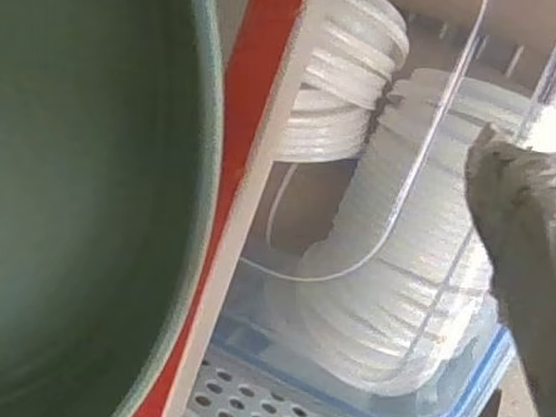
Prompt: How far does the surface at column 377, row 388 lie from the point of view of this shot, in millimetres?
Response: The surface at column 377, row 388 sits about 390 mm away.

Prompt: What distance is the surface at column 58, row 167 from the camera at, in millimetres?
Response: The camera is 166 mm from the surface at column 58, row 167.

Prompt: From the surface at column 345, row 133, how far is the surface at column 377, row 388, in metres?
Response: 0.120 m or so.

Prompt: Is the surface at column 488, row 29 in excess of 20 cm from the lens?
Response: yes

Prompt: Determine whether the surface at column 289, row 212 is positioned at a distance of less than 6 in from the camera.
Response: no

